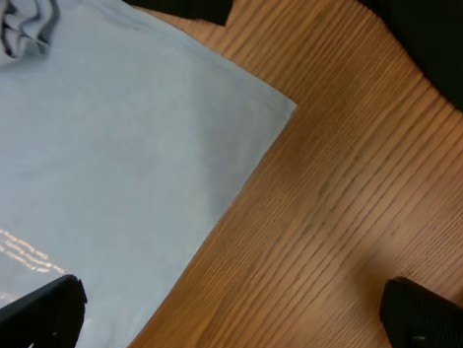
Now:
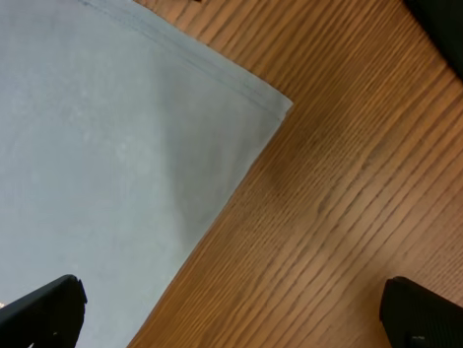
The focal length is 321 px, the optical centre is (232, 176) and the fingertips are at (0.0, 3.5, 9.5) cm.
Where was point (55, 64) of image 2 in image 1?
[111, 76]
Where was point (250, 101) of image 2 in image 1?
[262, 104]
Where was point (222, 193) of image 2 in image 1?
[238, 179]
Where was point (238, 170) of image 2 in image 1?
[252, 160]
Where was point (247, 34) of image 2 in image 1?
[261, 51]
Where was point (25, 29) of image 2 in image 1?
[90, 48]
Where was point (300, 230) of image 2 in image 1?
[304, 210]
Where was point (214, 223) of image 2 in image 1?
[232, 204]
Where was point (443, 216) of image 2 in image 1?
[425, 200]
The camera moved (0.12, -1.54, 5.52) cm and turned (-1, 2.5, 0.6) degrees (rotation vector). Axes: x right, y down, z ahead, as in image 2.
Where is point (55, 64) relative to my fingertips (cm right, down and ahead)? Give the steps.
Same point in image 1: (111, 76)
Lens distortion: small
Without the rotation = (111, 76) rotated by (1, -2.5, -0.6) degrees = (93, 69)
Disparity in x = 93 − 55 = 38 px
Pixels from centre = 93 − 232 = -139 px
Depth = (focal length × move right − pixels from centre × move ahead) / disparity = (321 × 0.12 − (-139) × 5.52) / 38 = (38.52 − (-767.28)) / 38 = 805.8 / 38 = 21.2 cm
Right of the camera ≈ -11.8 cm
Down from the camera ≈ -7.5 cm
Offset = (right, down, depth) − fingertips = (-11.8, -7.5, 21.2) − (0.0, 3.5, 9.5) = (-11.8, -11.0, 11.7) cm
Would closing now pinch that exact spot? no
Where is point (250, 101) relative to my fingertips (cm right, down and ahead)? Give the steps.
Same point in image 1: (262, 104)
Lens distortion: small
Without the rotation = (262, 104) rotated by (1, -2.5, -0.6) degrees = (247, 98)
Disparity in x = 247 − 250 = -3 px, too small to triangulate
Depth by eye ≈ 21.8 cm
Right of the camera = (x − centre x) × depth / focal length = (250 − 232) × 21.8 / 321 = 1.2 cm
Down from the camera = (y − centre y) × depth / focal length = (101 − 176) × 21.8 / 321 = -5.1 cm
Offset = (right, down, depth) − fingertips = (1.2, -5.1, 21.8) − (0.0, 3.5, 9.5) = (1.2, -8.6, 12.3) cm
Would closing now pinch that exact spot? no
